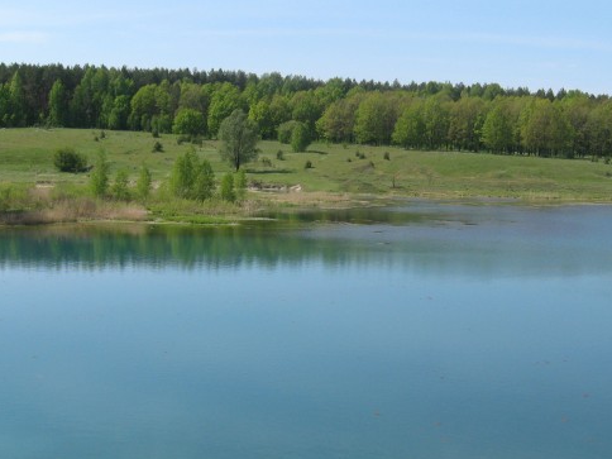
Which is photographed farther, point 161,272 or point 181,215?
point 181,215

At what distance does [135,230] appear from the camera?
56788 mm

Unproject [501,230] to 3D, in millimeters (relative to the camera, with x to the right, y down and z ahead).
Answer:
(13556, 98, 59550)

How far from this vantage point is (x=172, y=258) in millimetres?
44174

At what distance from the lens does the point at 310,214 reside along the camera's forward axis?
72136 millimetres

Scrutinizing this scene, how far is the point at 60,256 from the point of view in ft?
146

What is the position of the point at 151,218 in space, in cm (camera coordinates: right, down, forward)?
(-1128, -81, 6295)

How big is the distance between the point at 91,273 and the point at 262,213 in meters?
32.8

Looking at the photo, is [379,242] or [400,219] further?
[400,219]

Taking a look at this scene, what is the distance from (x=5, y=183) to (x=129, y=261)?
3331cm

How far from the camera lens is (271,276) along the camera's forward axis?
127 feet

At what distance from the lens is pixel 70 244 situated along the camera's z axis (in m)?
49.4

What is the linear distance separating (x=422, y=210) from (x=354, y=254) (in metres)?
32.6

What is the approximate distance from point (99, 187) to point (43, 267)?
26268 mm

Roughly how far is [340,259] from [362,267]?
8.69ft

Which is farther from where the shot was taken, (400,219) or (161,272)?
(400,219)

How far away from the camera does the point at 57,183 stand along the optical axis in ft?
236

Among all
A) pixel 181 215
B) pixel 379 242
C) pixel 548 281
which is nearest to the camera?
pixel 548 281

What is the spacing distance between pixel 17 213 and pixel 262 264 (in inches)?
962

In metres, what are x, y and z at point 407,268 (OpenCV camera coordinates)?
(4.86, 1.88, 41.02)

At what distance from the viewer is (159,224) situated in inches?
2402

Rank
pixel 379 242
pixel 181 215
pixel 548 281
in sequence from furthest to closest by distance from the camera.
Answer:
pixel 181 215 > pixel 379 242 > pixel 548 281

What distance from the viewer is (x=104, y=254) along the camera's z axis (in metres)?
45.3
